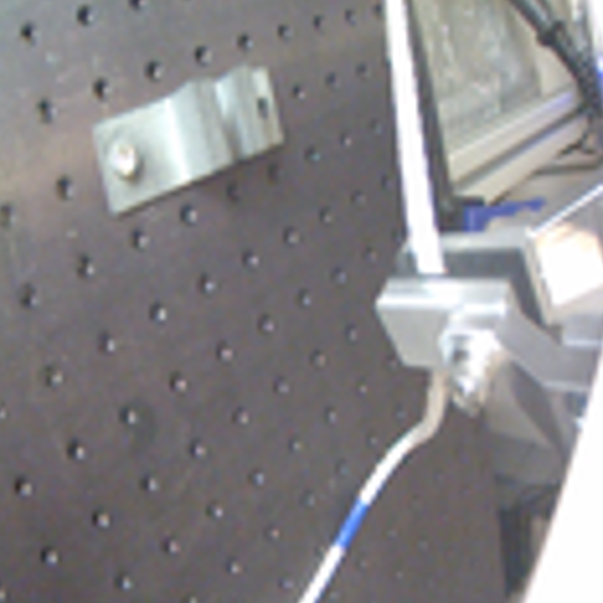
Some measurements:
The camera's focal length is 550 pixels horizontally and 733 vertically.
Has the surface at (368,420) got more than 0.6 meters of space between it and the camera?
no
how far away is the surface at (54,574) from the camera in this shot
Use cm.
It's about 20.0 centimeters away.
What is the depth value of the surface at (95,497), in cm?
Roughly 21.1 centimeters.
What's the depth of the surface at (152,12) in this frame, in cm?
It's about 22.2 centimeters away.
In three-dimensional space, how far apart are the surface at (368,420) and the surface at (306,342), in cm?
About 5.7 centimeters.
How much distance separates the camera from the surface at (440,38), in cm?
Its depth is about 42.5 centimeters.
